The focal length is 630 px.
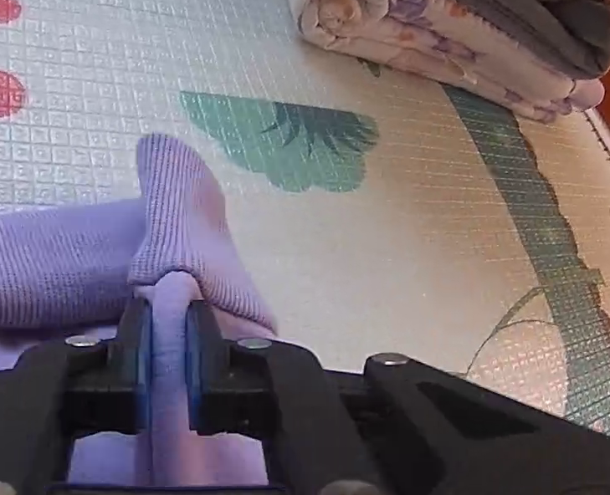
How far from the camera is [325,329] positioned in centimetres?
24.0

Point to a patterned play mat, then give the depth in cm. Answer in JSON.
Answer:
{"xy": [13, 22], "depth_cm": 23.4}

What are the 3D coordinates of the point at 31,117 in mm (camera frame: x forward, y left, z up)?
(217, 103, 49)

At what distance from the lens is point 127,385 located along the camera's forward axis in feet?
0.318

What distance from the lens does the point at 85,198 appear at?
21.3 centimetres

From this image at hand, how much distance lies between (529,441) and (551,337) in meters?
0.265

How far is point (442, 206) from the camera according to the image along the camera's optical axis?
31.9 centimetres

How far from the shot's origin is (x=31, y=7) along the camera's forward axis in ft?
0.803

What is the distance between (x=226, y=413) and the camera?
0.329ft

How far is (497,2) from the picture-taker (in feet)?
1.107

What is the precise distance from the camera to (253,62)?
0.301m

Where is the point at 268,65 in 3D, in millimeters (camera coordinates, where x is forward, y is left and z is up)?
(306, 17, 91)

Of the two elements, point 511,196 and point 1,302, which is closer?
point 1,302

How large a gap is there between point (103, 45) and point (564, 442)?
9.72 inches

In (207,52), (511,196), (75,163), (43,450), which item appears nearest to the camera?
(43,450)

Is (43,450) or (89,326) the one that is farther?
(89,326)

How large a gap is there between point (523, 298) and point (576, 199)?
131mm

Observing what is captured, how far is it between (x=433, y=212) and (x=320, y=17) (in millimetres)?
118
